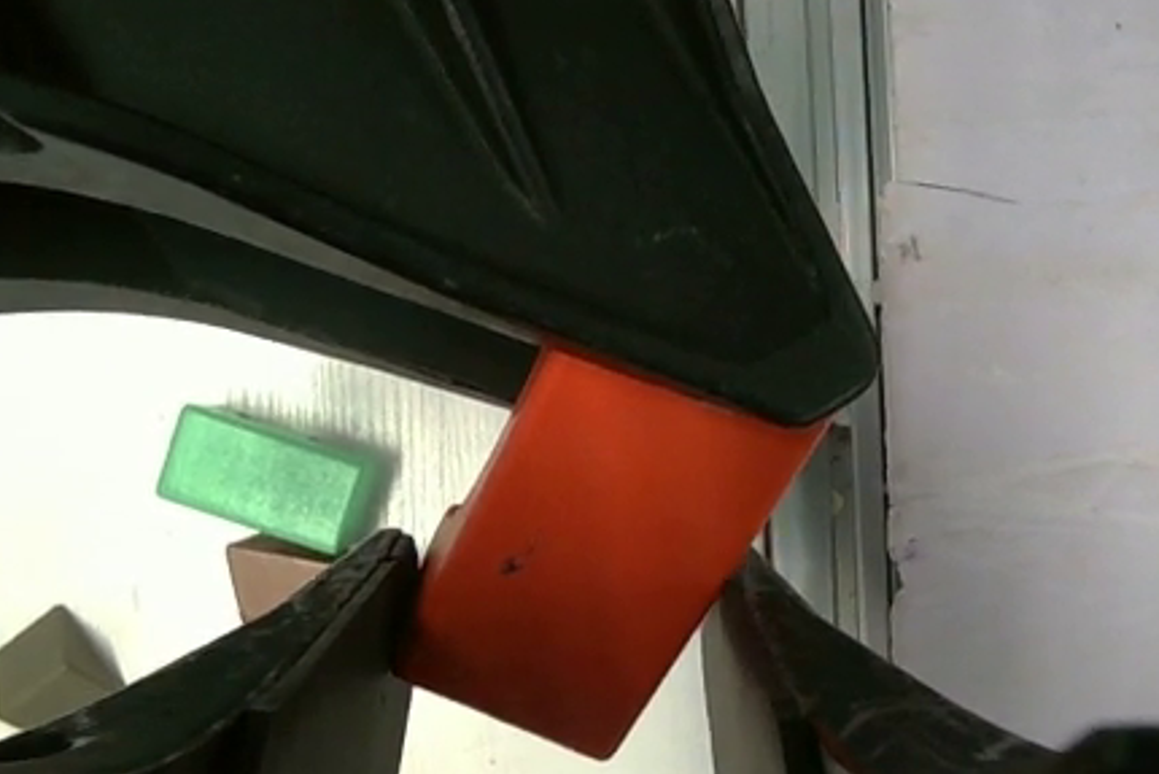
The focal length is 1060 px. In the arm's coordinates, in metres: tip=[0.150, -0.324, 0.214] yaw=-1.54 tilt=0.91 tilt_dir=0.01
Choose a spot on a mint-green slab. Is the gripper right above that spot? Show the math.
Mint-green slab: pixel (262, 473)
Where the gripper would land: (559, 558)
Offset right in the image ≈ -0.094 m
Offset up in the image ≈ 0.011 m
Image right, in the arm's axes = (cos(yaw), sin(yaw)) = (cos(-1.54), sin(-1.54)) = (0.031, -1.000)
Image up, in the arm's axes = (-sin(yaw), cos(yaw)) = (1.000, 0.031)
Move = offset right * image right + offset up * image up = -0.094 * (0.031, -1.000) + 0.011 * (1.000, 0.031) = (0.008, 0.094) m
New position = tip + move = (0.150, -0.324) + (0.008, 0.094) = (0.158, -0.230) m
Length of the move = sqrt(0.008^2 + 0.094^2) = 0.094 m
Lined up (within 0.02 m)? 0.094 >= 0.02, so no
